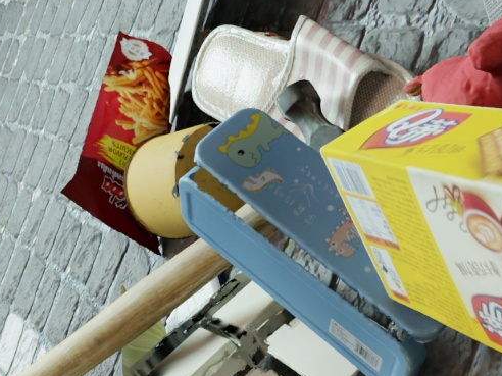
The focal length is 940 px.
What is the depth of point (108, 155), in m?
0.95
